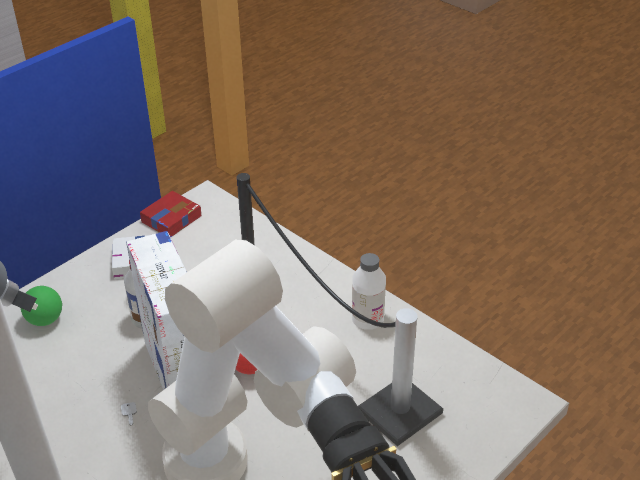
- Calculate the distance from the ball @ (x=45, y=308) to point (x=412, y=362).
A: 0.61 m
B: 2.49 m
C: 0.30 m
D: 1.23 m
- A: 0.61 m
- Quick one: depth of the bottle @ (x=368, y=291)?
A: 0.32 m
B: 0.15 m
C: 0.69 m
D: 1.51 m
- D: 1.51 m
- the depth at the ball @ (x=45, y=308)?
A: 1.54 m
B: 3.16 m
C: 0.75 m
- A: 1.54 m
- what is distance of the box @ (x=171, y=213) to the camera
A: 0.88 m
B: 0.44 m
C: 1.76 m
D: 3.55 m
- C: 1.76 m
- distance from camera to point (x=345, y=452)?
A: 1.12 m
B: 2.03 m
- A: 1.12 m
- I'd like the distance from the camera to point (x=486, y=217).
A: 0.64 m
B: 2.74 m
C: 1.32 m
D: 0.31 m
- B: 2.74 m
- What is the Euclidean distance between the bottle @ (x=368, y=291) and the box @ (x=171, y=213)?
A: 0.21 m
B: 0.45 m
- B: 0.45 m
